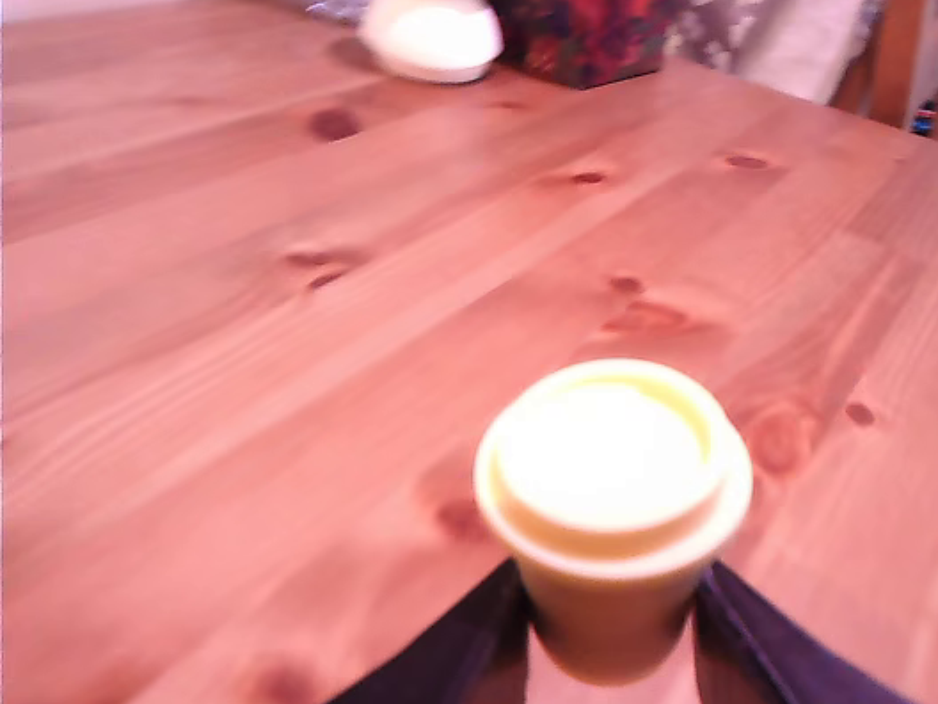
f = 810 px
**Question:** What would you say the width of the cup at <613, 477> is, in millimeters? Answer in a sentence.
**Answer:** Side to side, the width of the cup at <613, 477> is about 33 mm.

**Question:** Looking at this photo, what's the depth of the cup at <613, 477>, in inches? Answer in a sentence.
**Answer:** The cup at <613, 477> is at a depth of 3.9 in.

